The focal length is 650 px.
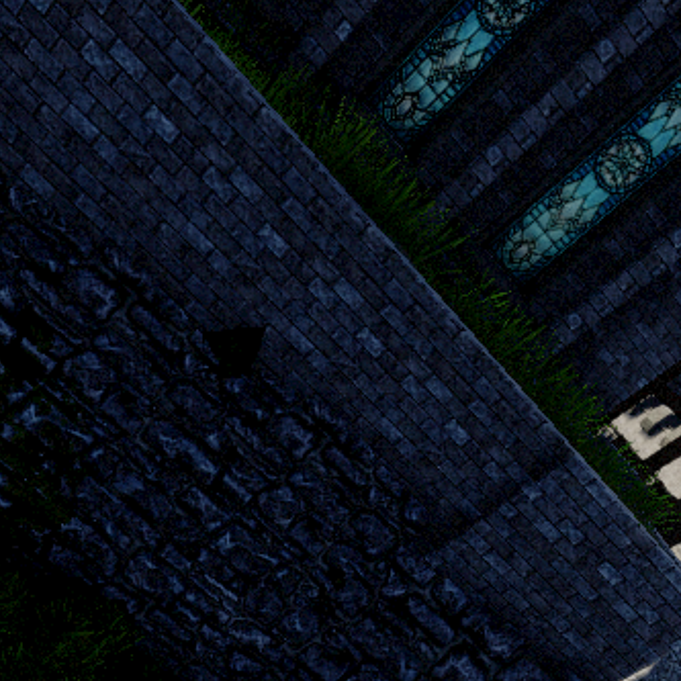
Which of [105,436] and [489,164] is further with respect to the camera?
[489,164]

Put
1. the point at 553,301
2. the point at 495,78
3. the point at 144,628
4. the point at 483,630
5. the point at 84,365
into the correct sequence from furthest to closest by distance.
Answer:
the point at 553,301 > the point at 495,78 > the point at 483,630 > the point at 144,628 > the point at 84,365

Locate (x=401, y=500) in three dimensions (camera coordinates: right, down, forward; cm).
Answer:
(74, 201, 789)

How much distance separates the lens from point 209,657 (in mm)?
7920

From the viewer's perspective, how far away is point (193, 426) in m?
7.44

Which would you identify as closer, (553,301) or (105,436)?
(105,436)

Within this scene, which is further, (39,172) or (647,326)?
(647,326)

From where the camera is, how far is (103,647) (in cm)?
737

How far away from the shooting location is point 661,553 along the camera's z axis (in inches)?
316

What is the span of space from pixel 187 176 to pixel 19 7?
2.00m

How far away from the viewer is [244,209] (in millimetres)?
6931

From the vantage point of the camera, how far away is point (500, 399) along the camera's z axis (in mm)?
7531

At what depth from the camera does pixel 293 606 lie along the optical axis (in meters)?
7.96

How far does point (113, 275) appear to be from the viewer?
708 centimetres

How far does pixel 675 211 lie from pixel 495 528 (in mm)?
6399

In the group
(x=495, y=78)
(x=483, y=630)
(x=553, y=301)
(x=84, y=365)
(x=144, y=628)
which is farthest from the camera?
(x=553, y=301)

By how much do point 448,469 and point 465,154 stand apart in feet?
17.9

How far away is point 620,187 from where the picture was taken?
11.4 metres

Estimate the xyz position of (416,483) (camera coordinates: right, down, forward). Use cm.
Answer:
(91, 179, 787)

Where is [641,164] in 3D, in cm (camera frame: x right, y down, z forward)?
(470, -262, 1130)

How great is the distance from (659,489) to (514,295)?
35.0ft

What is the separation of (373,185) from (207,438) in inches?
132

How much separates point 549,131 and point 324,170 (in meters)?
5.44
